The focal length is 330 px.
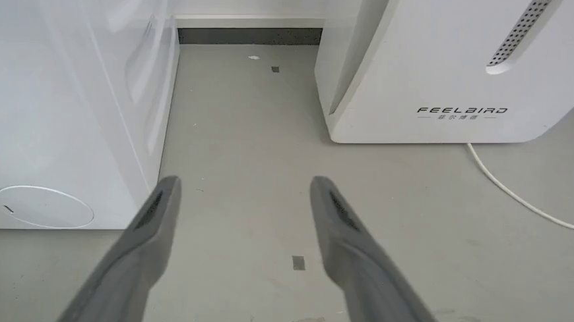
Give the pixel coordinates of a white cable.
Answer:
[556,220]

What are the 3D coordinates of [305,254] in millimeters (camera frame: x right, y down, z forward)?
(26, 136, 476)

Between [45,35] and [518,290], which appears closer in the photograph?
[45,35]

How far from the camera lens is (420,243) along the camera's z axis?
1.680 ft

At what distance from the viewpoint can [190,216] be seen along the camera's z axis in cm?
48.3

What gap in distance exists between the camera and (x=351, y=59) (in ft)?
1.639

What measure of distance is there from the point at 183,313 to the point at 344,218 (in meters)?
0.383

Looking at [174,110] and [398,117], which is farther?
[174,110]

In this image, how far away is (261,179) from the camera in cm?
54.8

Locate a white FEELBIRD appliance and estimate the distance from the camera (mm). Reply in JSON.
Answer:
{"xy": [478, 39], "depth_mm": 438}

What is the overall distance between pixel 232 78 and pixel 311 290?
476mm

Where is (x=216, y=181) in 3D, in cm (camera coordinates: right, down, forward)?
(-12.0, 3.4, 53.3)

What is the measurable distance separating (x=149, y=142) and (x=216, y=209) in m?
0.145

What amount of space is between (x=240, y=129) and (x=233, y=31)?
0.977 ft

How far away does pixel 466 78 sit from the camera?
49.3cm

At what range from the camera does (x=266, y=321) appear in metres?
0.409

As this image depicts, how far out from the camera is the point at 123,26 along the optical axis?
34.0 centimetres

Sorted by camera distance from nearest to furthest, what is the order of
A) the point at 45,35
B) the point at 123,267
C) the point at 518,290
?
the point at 123,267 → the point at 45,35 → the point at 518,290

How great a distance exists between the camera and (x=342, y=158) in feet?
1.972
